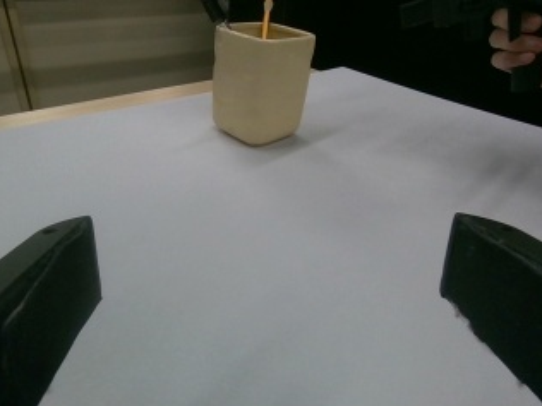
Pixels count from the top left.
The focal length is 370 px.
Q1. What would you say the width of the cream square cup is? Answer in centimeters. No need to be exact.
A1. 10 cm

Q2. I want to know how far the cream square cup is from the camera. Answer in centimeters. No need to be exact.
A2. 35 cm

